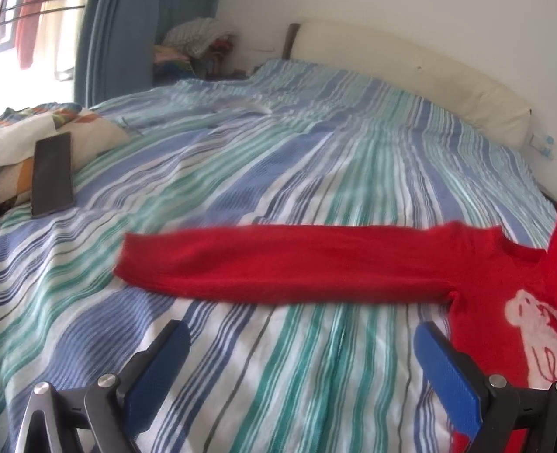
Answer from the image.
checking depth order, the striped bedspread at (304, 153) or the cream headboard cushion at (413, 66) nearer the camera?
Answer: The striped bedspread
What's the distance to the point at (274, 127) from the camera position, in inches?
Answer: Approx. 23.6 in
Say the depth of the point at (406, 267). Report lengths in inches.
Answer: Approx. 9.9 in
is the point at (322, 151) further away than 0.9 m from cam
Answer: No
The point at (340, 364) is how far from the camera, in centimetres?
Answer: Approx. 16.2 cm
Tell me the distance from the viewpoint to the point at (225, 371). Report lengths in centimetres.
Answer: Approx. 15.3 cm
